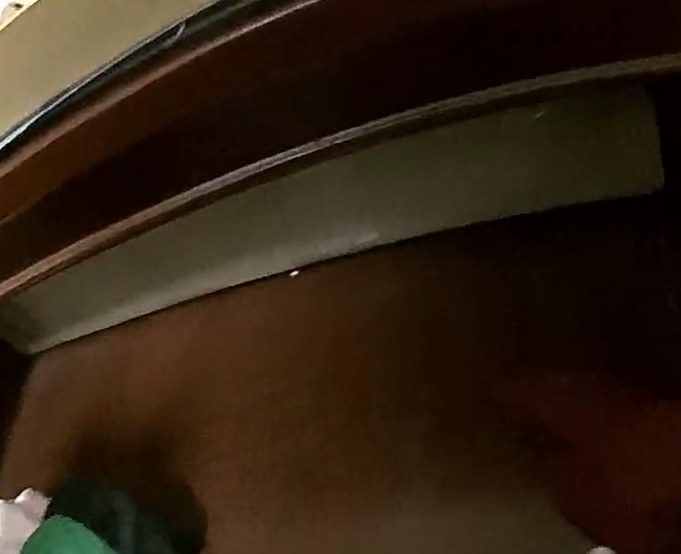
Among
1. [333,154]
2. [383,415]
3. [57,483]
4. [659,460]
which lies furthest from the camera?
[57,483]

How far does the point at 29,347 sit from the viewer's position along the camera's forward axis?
385 millimetres

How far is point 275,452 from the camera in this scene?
9.69 inches

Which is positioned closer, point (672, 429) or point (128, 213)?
point (672, 429)

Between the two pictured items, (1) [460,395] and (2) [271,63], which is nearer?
(2) [271,63]

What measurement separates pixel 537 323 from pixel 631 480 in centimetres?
8.6

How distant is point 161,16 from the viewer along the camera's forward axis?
15.8 centimetres

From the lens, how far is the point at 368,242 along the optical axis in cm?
29.4

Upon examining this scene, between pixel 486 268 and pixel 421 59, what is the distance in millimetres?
121

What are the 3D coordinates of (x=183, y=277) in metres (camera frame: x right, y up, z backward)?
(-0.082, 0.002, -0.326)

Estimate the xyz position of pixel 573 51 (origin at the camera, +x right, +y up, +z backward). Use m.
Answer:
(0.058, 0.062, -0.152)

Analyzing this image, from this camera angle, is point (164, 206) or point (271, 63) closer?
point (271, 63)

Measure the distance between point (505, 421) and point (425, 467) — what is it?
32mm

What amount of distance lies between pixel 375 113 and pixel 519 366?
10.5cm

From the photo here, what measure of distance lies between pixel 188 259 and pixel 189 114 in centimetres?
15.6

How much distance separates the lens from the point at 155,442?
0.928 feet

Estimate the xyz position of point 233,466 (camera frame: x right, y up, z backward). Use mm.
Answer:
(-45, -77, -252)

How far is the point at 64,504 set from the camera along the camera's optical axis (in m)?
0.245

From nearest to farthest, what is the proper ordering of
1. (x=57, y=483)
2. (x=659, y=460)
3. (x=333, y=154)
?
(x=659, y=460), (x=333, y=154), (x=57, y=483)

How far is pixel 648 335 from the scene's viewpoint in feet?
0.664

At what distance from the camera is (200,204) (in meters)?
0.209

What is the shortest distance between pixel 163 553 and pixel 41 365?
0.202 metres

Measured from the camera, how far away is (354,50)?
154 millimetres
